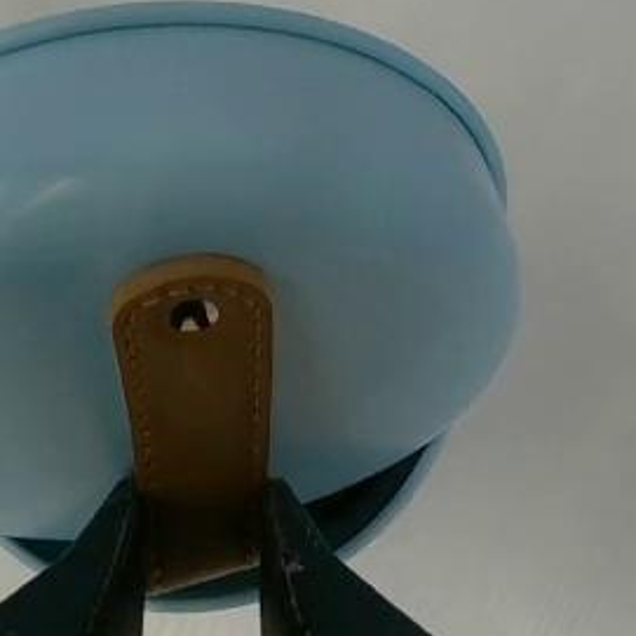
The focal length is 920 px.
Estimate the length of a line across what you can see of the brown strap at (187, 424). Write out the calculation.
Real span ≈ 2.0 cm
Endpoints: (132, 424), (268, 424)
Span in the image = 268 - 132 = 136 px
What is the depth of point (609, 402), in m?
0.31
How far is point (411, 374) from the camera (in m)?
0.14
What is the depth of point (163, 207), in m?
0.11
